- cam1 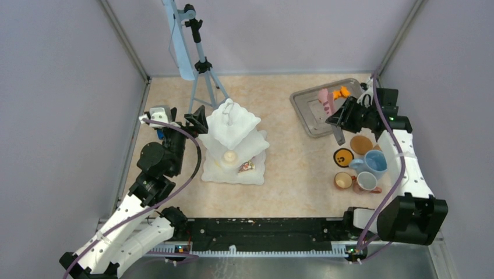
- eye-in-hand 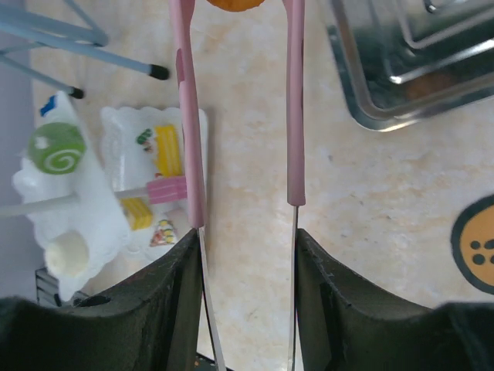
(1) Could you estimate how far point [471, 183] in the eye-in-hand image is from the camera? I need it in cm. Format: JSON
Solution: {"result_cm": 27.3}
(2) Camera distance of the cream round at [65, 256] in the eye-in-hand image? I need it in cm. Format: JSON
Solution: {"result_cm": 40.7}
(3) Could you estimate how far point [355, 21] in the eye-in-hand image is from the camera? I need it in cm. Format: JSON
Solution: {"result_cm": 31.8}
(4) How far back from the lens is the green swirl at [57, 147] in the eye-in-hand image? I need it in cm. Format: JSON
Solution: {"result_cm": 37.5}
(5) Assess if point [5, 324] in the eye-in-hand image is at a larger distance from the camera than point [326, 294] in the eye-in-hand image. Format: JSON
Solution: {"result": false}
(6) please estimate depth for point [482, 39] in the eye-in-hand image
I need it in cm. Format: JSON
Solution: {"result_cm": 25.8}
